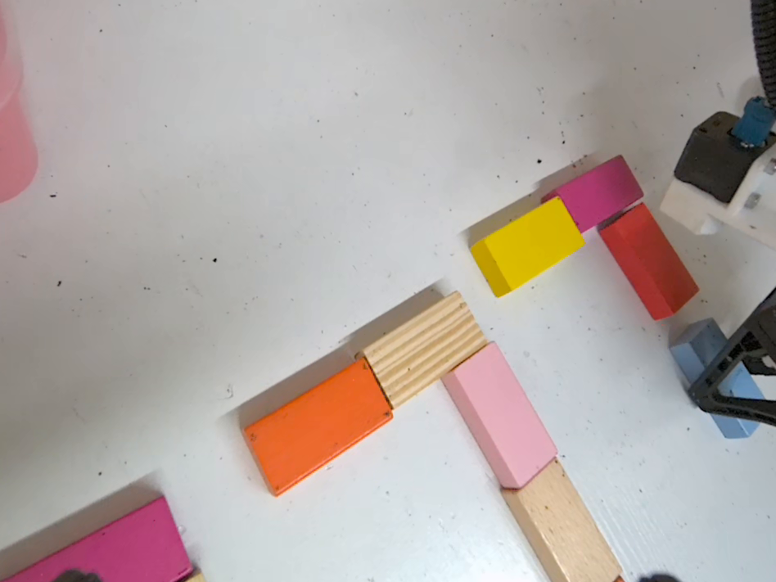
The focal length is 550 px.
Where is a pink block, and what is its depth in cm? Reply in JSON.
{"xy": [485, 388], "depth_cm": 26.1}
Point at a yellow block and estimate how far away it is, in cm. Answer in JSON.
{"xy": [529, 245], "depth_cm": 29.3}
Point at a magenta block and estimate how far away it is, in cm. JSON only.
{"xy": [136, 555], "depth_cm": 19.8}
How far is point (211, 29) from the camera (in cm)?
28.3
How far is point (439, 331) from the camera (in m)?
0.26
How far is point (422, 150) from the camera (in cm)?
30.6
